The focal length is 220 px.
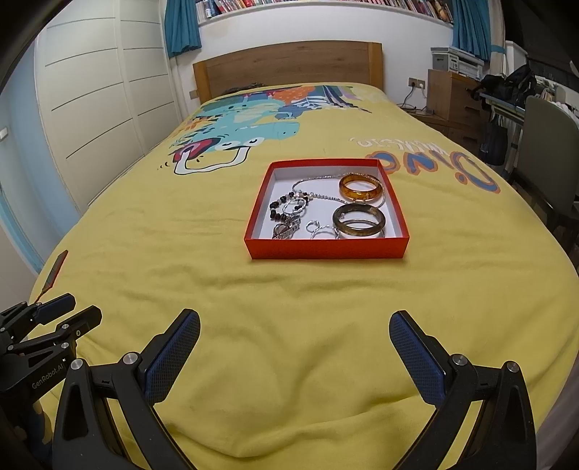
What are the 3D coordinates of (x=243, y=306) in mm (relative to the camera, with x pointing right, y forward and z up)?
(-58, 242, -68)

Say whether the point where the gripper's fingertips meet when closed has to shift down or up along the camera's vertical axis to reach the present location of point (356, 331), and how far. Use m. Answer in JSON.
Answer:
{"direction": "down", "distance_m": 0.046}

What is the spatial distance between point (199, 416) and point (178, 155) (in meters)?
0.784

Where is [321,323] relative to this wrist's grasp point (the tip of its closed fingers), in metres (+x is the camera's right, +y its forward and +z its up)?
(0.025, 0.084, -0.040)

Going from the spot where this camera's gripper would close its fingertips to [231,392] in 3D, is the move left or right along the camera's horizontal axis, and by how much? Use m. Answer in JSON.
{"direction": "left", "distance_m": 0.061}

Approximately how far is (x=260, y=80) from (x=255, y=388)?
6.428 feet

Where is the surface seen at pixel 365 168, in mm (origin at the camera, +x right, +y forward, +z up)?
(131, 383, 146)

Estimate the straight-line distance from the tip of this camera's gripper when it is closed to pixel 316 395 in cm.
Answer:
10.0

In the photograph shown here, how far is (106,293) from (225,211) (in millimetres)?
266

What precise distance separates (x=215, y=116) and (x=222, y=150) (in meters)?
0.763

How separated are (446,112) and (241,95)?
5.112ft

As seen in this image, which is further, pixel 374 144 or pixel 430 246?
pixel 374 144

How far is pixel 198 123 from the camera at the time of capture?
1.057 m

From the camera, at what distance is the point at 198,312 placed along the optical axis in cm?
24.4

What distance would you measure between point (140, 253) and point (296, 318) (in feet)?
1.009

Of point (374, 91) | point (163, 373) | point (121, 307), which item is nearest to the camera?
point (163, 373)

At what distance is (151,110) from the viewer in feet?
4.005

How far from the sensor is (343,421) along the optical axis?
0.136m

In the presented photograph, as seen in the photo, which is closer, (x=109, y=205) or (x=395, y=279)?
(x=395, y=279)

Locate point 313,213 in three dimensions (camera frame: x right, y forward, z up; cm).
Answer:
(2.9, 34.0, 5.2)

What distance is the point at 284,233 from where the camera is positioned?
312mm

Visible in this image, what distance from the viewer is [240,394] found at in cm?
16.9

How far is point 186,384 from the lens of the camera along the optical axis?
177mm

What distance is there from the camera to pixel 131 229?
389mm

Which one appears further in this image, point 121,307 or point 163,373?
point 121,307

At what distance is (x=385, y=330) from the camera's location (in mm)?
195

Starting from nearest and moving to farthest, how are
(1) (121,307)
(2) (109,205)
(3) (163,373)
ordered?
(3) (163,373)
(1) (121,307)
(2) (109,205)
